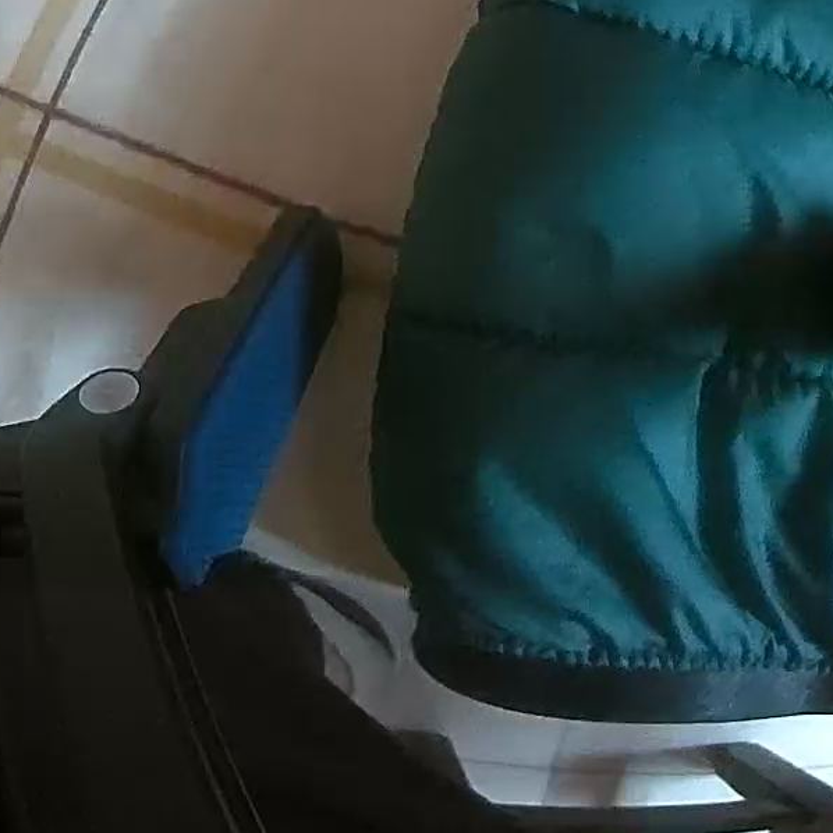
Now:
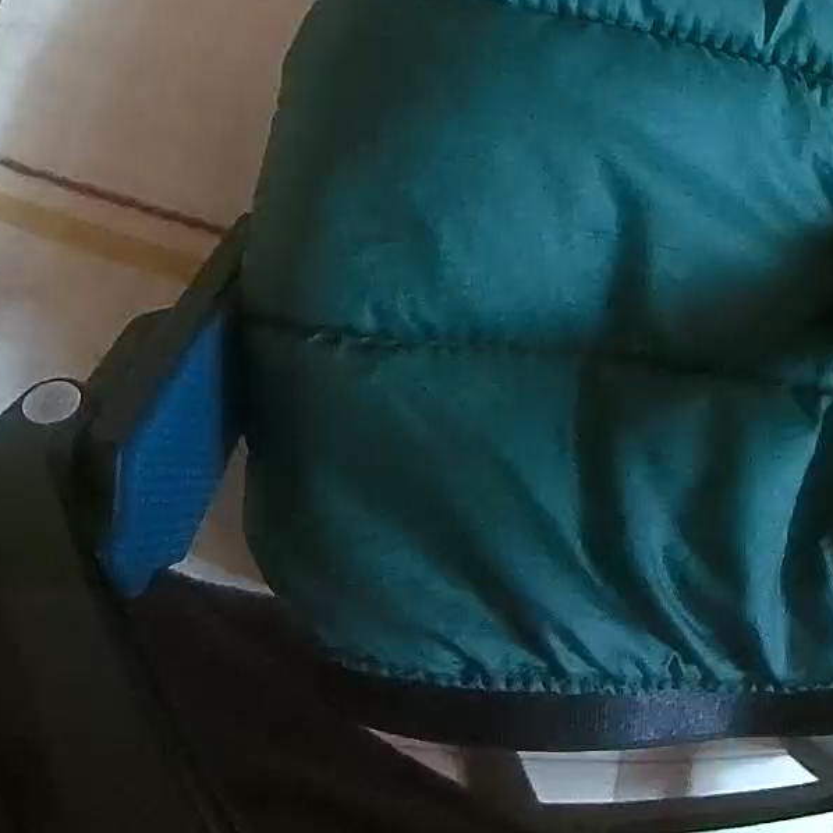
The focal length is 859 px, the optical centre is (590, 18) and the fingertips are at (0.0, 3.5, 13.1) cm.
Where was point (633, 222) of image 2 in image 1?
[770, 246]
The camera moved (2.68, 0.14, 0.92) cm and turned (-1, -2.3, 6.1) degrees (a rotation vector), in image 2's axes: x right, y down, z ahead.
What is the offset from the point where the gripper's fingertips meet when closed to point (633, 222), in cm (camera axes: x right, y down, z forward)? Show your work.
Match in image 1: (770, 246)
Lens distortion: small
With the camera's turn undone = (770, 246) rotated by (1, 2.3, -6.1) degrees = (828, 210)
Parallax in x = 828 - 633 = 195 px
Pixels from centre = 828 - 590 = 238 px
Depth = (focal length · move right - pixels from centre · move ahead) / parallax = (859 · 2.68 - 238 · 0.92) / 195 = (2302.12 - 218.96) / 195 = 2083.16 / 195 = 10.7 cm
Right of the camera = (x - centre x) · depth / focal length = (633 - 590) · 10.7 / 859 = 0.5 cm
Down from the camera = (y - centre y) · depth / focal length = (222 - 18) · 10.7 / 859 = 2.5 cm
Offset = (right, down, depth) - fingertips = (0.5, 2.5, 10.7) - (0.0, 3.5, 13.1) = (0.5, -1.0, -2.4) cm
If I closed now, would that point be between the fingertips? maybe
